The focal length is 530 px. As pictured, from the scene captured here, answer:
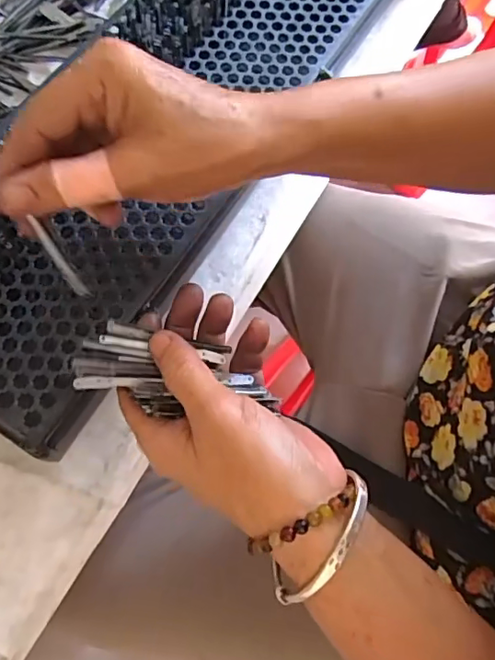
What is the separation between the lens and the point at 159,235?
0.30m

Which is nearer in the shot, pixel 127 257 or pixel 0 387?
pixel 0 387

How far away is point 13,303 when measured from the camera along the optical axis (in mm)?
285

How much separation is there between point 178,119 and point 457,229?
0.31m

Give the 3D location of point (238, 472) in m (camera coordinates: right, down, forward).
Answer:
(-0.004, 0.058, 0.225)

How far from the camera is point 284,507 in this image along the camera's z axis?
22.1 cm

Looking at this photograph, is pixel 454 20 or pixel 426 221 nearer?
pixel 426 221

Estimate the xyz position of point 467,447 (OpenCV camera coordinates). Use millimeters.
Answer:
(131, 69, 336)

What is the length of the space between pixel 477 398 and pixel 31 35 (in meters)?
0.42

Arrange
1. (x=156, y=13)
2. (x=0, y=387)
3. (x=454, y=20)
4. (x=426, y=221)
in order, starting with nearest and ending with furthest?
(x=0, y=387), (x=156, y=13), (x=426, y=221), (x=454, y=20)

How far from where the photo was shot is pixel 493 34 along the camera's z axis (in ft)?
2.81

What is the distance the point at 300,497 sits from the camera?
22.3 centimetres

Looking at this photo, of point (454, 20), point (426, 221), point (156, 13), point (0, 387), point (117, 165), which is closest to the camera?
point (117, 165)

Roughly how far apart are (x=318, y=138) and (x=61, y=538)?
0.853 ft

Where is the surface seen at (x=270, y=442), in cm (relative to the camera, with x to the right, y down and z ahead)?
(0.9, 4.7, 23.2)

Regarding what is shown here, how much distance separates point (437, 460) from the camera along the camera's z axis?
36.3 cm

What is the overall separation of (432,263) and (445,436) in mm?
143

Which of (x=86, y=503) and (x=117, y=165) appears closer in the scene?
(x=117, y=165)

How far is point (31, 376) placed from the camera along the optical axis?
0.898 ft

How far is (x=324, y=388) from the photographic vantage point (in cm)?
43.1

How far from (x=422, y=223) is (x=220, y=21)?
0.738 feet

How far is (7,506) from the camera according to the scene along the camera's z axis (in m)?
0.31

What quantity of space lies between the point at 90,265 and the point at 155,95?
112mm
